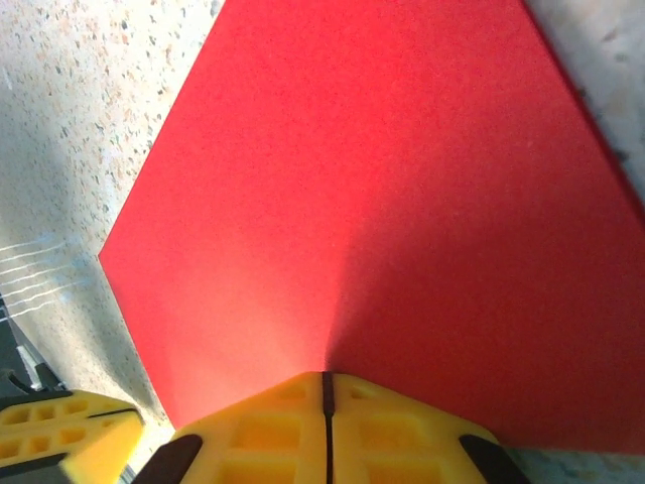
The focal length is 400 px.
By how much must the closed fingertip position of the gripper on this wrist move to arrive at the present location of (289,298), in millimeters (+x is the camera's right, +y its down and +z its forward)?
(-10, -22, 1)

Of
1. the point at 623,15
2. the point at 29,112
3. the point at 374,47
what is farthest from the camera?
the point at 29,112

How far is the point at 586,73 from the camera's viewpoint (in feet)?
0.143

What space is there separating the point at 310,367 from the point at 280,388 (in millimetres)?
18

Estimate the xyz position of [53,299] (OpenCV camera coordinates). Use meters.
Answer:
(-0.212, 0.042, 0.307)

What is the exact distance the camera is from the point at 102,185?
0.156m

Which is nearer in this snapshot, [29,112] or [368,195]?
[368,195]

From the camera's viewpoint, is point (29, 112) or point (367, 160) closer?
point (367, 160)

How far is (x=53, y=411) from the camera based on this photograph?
0.194m

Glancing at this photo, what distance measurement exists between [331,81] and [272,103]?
16 millimetres

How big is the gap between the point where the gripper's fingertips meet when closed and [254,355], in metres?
0.030

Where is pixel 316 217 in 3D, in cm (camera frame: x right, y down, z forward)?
(-0.1, -0.6, 8.0)

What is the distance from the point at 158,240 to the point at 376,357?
0.089 metres

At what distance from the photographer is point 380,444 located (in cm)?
6.8

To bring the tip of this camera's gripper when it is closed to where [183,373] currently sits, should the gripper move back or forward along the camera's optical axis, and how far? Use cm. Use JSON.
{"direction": "forward", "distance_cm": 6.3}

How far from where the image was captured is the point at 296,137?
3.05 inches

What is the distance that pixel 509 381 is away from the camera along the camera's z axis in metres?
0.062

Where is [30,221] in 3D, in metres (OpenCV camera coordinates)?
(-0.204, -0.017, 0.271)

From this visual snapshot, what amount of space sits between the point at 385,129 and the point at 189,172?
0.209 feet

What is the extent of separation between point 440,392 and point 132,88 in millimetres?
114

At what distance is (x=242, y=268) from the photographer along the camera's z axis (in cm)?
10.4

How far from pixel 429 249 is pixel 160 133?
3.34 inches

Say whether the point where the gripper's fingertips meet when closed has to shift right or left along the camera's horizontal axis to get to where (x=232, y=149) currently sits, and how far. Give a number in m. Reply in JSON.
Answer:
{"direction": "left", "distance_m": 0.023}

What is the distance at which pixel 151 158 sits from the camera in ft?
0.391

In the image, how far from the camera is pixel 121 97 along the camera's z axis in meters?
0.120

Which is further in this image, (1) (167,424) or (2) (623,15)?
(1) (167,424)

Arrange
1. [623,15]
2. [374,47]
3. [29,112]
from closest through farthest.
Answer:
[623,15] → [374,47] → [29,112]
